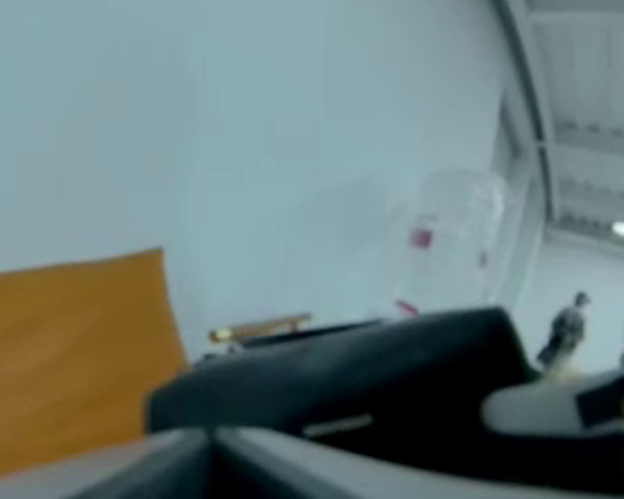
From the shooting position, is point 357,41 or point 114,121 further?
point 357,41

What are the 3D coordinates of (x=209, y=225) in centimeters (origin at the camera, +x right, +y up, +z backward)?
(-20.8, 5.1, -68.3)

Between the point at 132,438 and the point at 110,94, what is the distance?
55.4 cm

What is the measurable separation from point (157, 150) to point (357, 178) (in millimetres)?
642

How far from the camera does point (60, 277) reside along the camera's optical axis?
1.367 ft

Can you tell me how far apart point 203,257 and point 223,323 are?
17.4 centimetres

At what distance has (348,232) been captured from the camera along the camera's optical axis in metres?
1.073

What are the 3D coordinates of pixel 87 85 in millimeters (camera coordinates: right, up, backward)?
(-341, 276, -438)

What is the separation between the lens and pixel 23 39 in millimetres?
343

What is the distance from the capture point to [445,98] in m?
1.454

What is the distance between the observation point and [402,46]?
3.722ft

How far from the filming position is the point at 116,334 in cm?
44.4

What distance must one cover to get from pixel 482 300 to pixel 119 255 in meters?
0.992

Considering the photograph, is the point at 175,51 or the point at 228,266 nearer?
the point at 175,51

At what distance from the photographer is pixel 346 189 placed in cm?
102.4

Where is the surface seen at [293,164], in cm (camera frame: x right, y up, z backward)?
(-4.0, 20.9, -84.1)

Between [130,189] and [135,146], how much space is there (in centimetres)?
7.7

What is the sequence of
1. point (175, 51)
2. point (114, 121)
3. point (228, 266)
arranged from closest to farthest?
point (114, 121) → point (175, 51) → point (228, 266)

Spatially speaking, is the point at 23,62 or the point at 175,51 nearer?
the point at 23,62

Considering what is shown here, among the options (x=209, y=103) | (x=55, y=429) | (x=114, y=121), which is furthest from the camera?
(x=209, y=103)

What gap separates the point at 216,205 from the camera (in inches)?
27.01

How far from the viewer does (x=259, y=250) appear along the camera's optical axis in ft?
2.642

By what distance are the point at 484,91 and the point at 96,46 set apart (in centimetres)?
199.2
